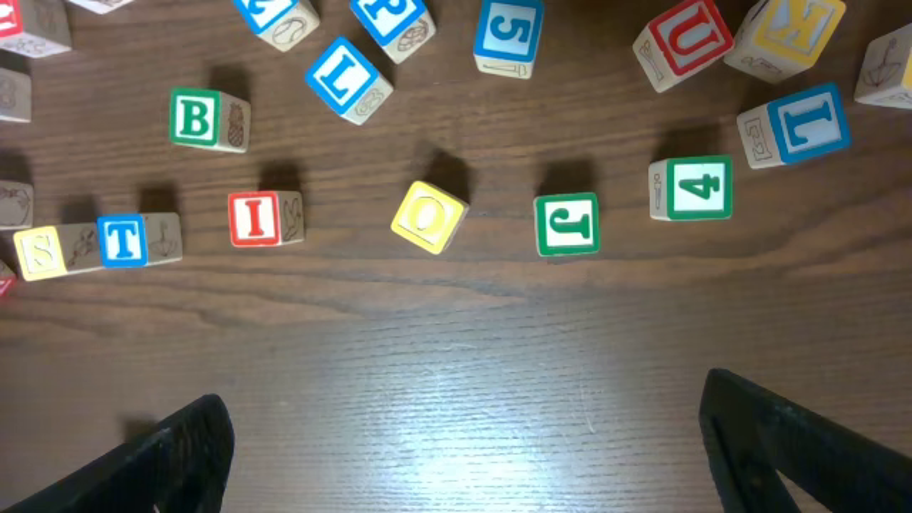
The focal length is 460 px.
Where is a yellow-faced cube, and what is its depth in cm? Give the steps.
Location: (432, 211)
Opposite edges: (401, 204), (455, 230)
Size in the image = √((455 - 401)² + (230 - 204)²) = 60 px
Real size ≈ 3.1 cm
Distance from the camera = focal length × real size / size in the image = 460 × 3.1 / 60 = 23.8 cm
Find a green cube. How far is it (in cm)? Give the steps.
Location: (210, 116)
Opposite edges: (207, 148), (212, 90)
Size in the image = √((212 - 207)² + (148 - 90)²) = 58 px
Real size ≈ 3.1 cm
Distance from the camera = focal length × real size / size in the image = 460 × 3.1 / 58 = 24.6 cm
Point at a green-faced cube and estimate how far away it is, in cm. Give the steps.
Location: (691, 183)
Opposite edges: (690, 158), (693, 220)
Size in the image = √((693 - 690)² + (220 - 158)²) = 62 px
Real size ≈ 2.9 cm
Distance from the camera = focal length × real size / size in the image = 460 × 2.9 / 62 = 21.5 cm
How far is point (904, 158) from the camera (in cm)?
23.5
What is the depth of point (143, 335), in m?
0.305
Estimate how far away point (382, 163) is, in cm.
27.1
